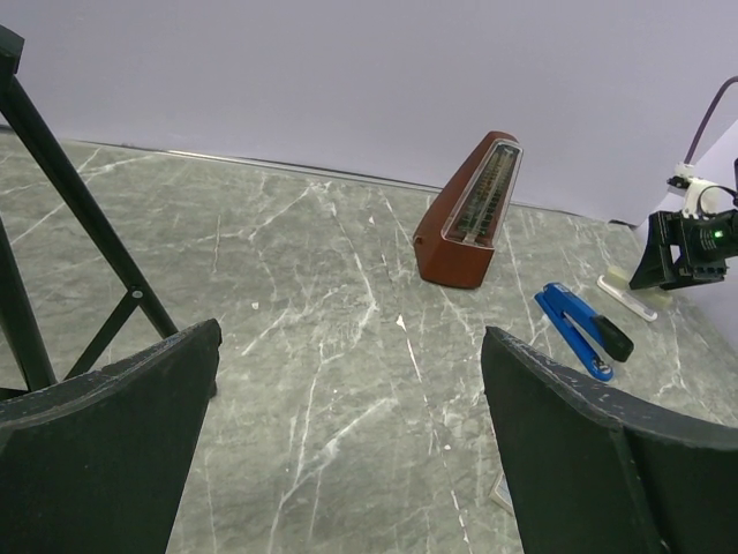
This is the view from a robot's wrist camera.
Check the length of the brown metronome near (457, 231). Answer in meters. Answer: about 0.200 meters
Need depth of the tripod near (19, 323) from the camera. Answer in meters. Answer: about 0.289 meters
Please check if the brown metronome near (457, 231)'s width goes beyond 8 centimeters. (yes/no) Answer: yes
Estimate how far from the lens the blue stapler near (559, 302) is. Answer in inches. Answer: about 25.3 inches
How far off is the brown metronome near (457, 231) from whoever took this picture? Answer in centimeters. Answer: about 59.7 centimeters
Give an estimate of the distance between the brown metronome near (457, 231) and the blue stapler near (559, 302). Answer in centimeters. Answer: about 18.9 centimeters
